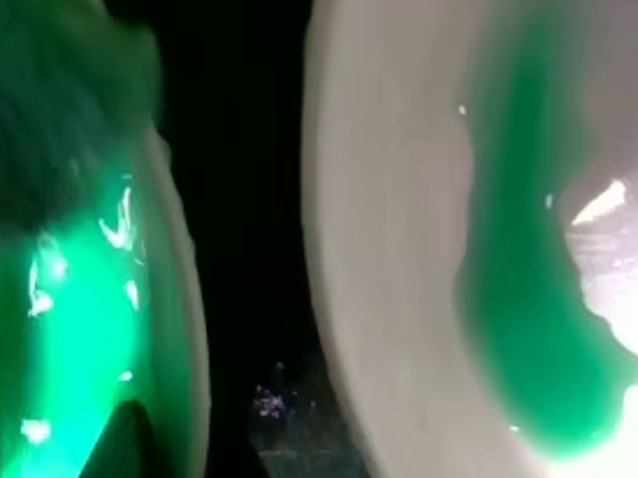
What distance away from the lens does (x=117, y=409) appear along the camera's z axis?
8.9 centimetres

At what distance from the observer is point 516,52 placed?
7.6 centimetres

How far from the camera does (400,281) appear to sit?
0.286 ft

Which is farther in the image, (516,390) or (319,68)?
(516,390)

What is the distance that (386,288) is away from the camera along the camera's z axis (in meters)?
0.087

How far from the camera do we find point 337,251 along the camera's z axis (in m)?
0.083

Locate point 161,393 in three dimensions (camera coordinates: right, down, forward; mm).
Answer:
(-19, 18, 89)

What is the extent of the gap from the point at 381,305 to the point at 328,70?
0.028 meters

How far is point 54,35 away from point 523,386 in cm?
6.6

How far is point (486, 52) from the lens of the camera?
0.076 meters

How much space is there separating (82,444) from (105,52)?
51mm

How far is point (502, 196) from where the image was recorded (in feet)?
0.274

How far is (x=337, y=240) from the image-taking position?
0.083 meters

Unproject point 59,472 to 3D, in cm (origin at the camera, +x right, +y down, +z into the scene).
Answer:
(-3.4, 3.0, 9.5)

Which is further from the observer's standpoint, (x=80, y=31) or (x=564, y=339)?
(x=564, y=339)

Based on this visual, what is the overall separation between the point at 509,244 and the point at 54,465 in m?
0.062

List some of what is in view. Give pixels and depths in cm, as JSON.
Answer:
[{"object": "plate", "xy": [158, 332], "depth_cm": 8.7}]

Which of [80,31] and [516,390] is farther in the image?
[516,390]
